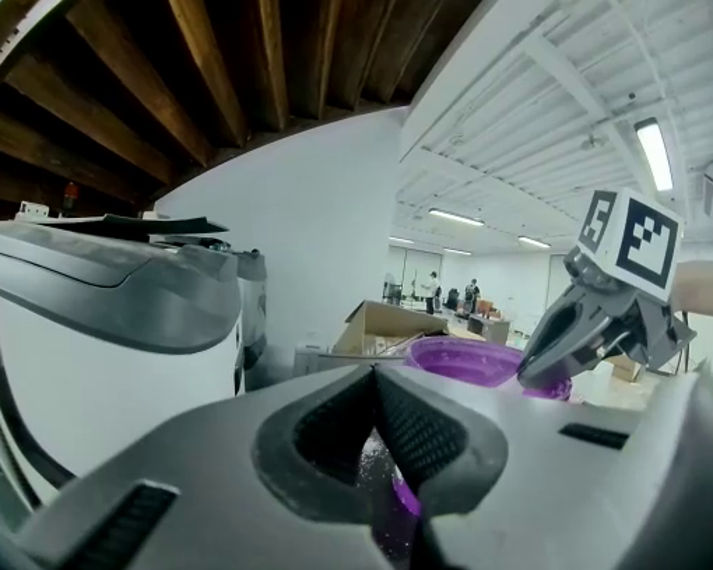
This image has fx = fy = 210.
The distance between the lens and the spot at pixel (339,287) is 1.483 m.
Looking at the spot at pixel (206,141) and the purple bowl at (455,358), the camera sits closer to the purple bowl at (455,358).
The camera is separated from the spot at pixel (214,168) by 1.115 m.
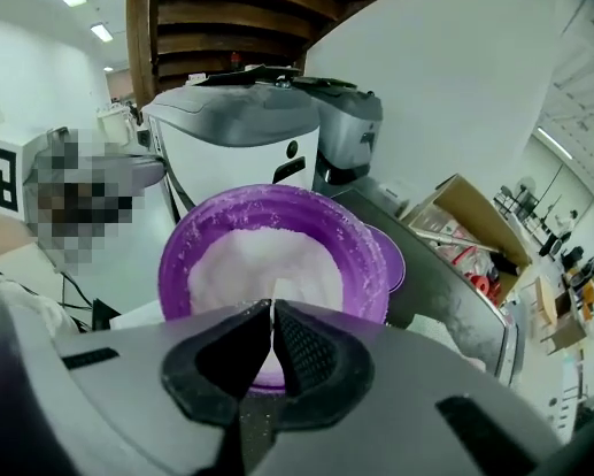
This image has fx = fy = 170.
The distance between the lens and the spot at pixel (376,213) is 0.436 m.
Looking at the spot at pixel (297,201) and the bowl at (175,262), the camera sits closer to the bowl at (175,262).
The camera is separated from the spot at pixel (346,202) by 0.444 m.
